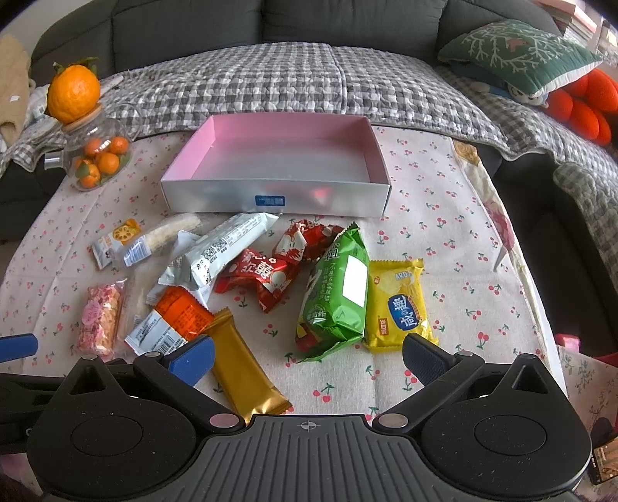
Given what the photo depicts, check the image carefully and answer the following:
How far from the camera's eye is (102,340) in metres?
0.210

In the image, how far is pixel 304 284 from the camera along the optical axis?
0.266m

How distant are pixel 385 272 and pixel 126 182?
1.330 feet

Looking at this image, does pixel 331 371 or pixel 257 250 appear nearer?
pixel 331 371

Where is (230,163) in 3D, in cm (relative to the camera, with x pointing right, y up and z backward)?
(-11.3, 14.7, -38.2)

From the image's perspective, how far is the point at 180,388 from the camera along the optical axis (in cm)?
6.8

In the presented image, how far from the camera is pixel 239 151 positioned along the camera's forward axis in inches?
15.76

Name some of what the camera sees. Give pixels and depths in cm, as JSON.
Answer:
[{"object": "gold bar", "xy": [241, 363], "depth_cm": 21.0}, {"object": "dark sofa", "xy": [315, 24], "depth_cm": 62.9}, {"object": "empty pink-lined box", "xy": [278, 151], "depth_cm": 40.1}, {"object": "yellow packet", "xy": [400, 305], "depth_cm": 23.2}, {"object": "white bar", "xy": [228, 247], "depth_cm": 24.6}, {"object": "green packet", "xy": [336, 294], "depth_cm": 20.1}]

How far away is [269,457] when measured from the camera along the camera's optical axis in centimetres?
4.6

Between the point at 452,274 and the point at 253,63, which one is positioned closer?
the point at 452,274

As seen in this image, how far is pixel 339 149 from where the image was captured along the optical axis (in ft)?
1.328

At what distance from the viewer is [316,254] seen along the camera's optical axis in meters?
0.267

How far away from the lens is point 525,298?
0.834ft

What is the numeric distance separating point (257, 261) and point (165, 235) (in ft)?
0.399

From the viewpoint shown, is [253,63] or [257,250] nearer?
[257,250]

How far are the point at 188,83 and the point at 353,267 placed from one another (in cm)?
48.9

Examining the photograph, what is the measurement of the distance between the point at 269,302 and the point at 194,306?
0.213 ft

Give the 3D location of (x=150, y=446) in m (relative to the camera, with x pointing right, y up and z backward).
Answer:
(-0.032, -0.037, -0.044)
